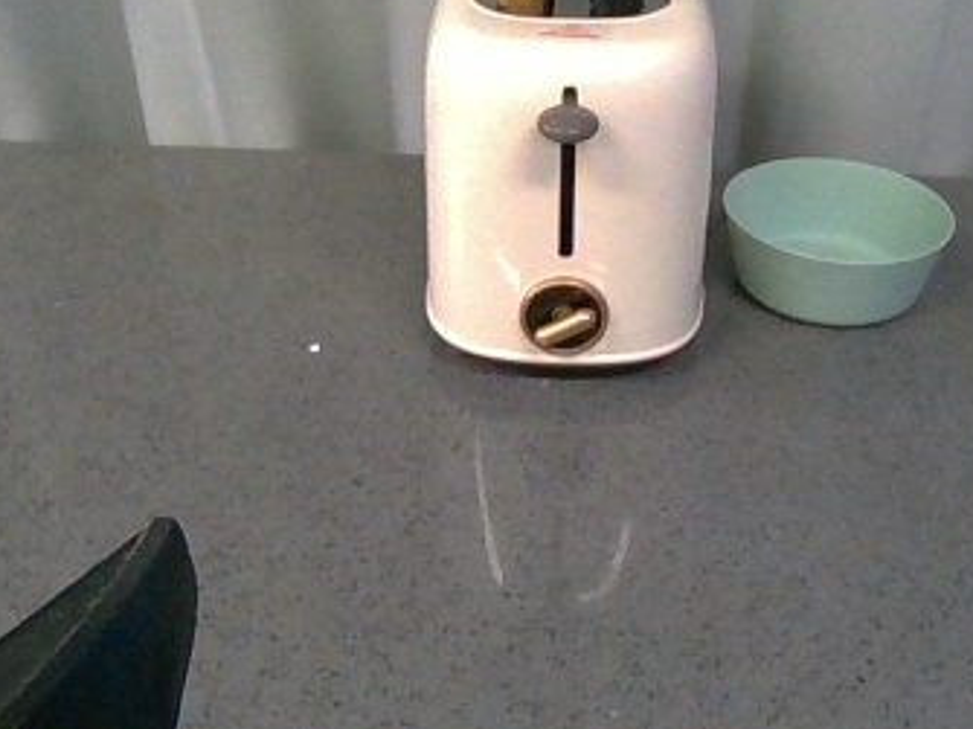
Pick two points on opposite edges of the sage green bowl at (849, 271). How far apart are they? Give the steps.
Actual size ~ 11.6 cm
Opposite edges: (730, 241), (948, 241)
Size in pixels = 948 - 730 = 218 px
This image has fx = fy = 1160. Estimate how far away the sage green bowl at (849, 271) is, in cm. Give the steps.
Distance from the camera = focal length * actual size / size in pixels = 1160 * 11.6 / 218 = 61.7 cm
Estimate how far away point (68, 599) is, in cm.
8.7
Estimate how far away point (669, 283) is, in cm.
52.8
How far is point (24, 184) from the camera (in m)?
0.741
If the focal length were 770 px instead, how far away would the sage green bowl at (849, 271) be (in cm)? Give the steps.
Distance from the camera = focal length * actual size / size in pixels = 770 * 11.6 / 218 = 41.0 cm
